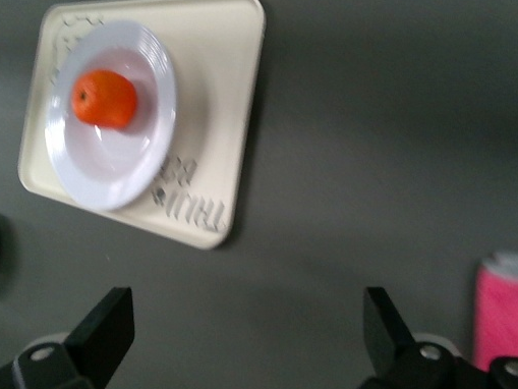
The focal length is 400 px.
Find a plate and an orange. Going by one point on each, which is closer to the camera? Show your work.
Plate: pixel (104, 167), depth ≈ 49.7 cm
Orange: pixel (104, 96), depth ≈ 43.1 cm
Compare the depths: 43.1 < 49.7
Closer: orange
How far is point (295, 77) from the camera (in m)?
0.38
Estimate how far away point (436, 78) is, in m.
0.32
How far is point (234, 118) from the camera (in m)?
0.41
